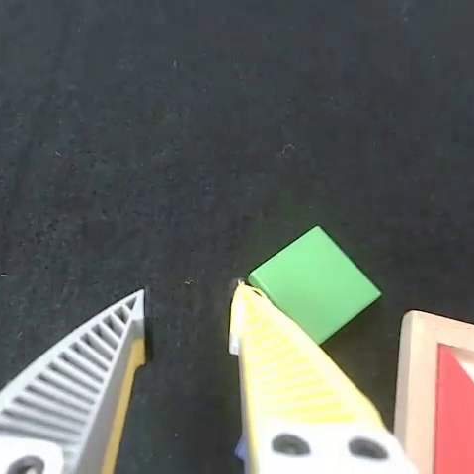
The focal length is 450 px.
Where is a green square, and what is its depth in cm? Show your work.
Pixel: (316, 283)
Opposite edges: (280, 251), (347, 322)
Size in the image = sqrt((347 - 280)^2 + (322 - 251)^2) = 98 px
Physical size ≈ 3.4 cm
Depth = focal length * physical size / size in the image = 450 * 3.4 / 98 = 15.6 cm
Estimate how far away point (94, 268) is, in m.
0.175
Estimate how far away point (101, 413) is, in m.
0.087
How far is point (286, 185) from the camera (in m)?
0.189
